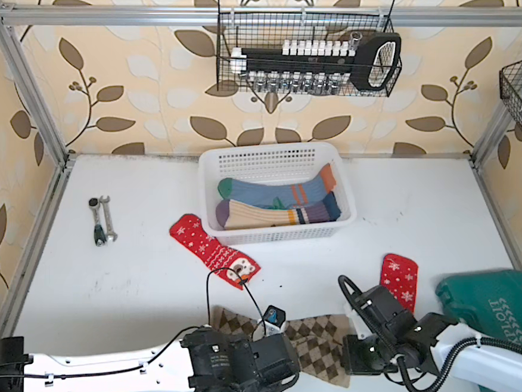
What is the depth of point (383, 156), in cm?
126.6
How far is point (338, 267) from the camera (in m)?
1.01
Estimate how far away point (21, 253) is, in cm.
108.5
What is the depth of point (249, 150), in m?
1.11
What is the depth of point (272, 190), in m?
1.14
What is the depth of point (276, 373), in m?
0.57
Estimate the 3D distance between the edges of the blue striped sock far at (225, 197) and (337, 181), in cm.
28.2
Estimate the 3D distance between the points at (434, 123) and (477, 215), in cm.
26.6
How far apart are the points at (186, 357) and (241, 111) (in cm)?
76.4
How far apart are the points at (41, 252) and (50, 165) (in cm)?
31.2
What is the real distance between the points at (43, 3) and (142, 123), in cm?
36.0
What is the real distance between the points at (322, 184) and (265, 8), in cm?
43.2
